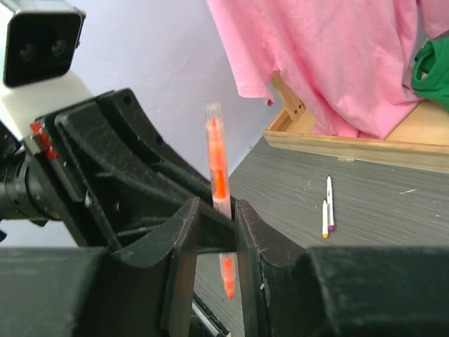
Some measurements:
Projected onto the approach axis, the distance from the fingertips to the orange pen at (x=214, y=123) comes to 26mm.
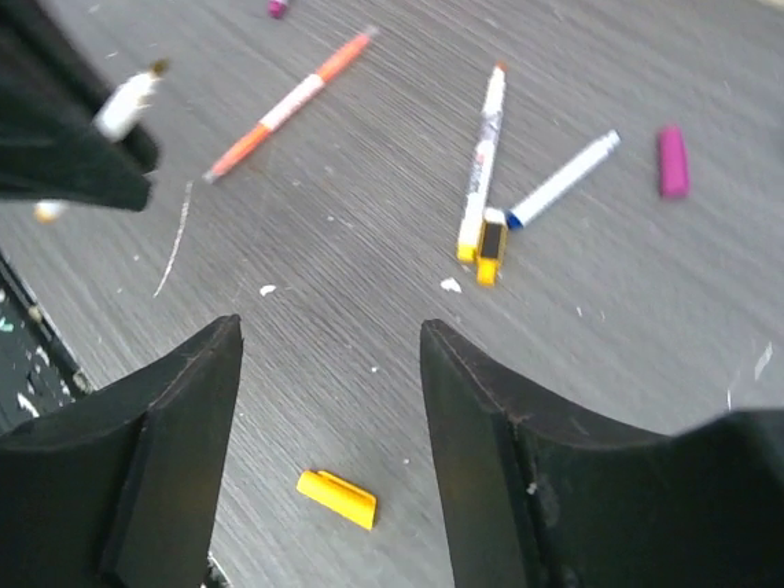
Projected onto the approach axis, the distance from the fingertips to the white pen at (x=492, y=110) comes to 197mm.
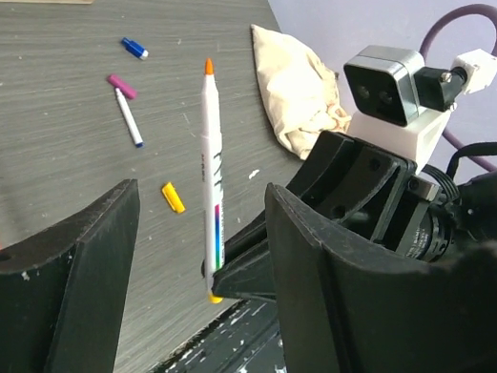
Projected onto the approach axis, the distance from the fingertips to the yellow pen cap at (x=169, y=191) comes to 180mm.
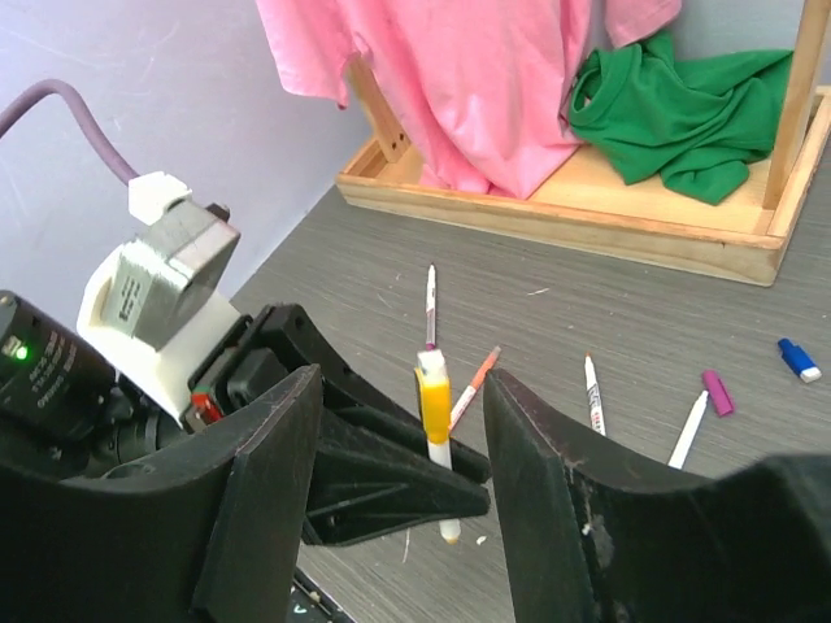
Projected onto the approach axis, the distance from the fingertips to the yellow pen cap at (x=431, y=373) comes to 25mm.
